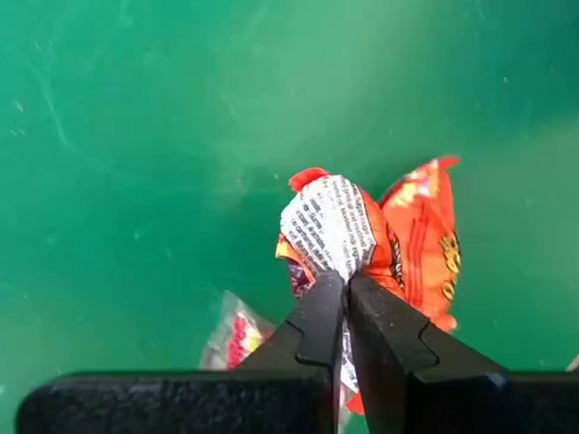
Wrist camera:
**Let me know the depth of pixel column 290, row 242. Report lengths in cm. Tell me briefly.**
Roughly 11.9 cm.

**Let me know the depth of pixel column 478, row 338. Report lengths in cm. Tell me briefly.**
Roughly 17.6 cm.

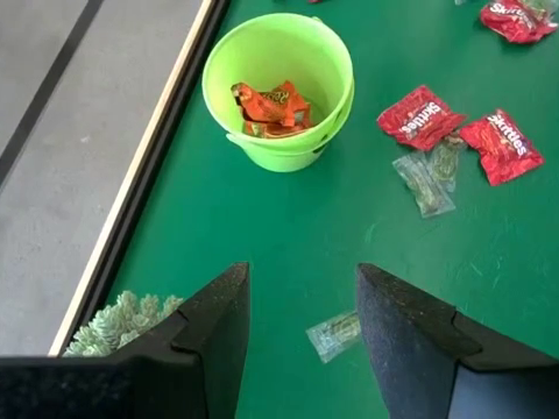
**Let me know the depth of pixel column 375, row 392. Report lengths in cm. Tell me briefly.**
Roughly 38.3 cm.

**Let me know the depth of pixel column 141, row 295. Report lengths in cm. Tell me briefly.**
Roughly 43.5 cm.

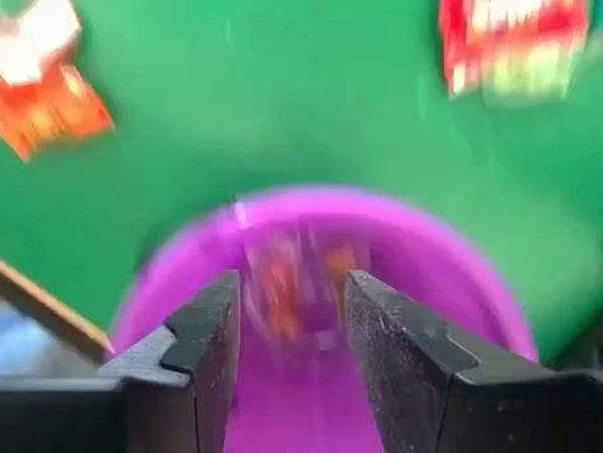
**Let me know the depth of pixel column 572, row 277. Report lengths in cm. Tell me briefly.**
Roughly 29.1 cm.

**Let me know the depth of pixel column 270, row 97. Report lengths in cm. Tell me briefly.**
Roughly 26.3 cm.

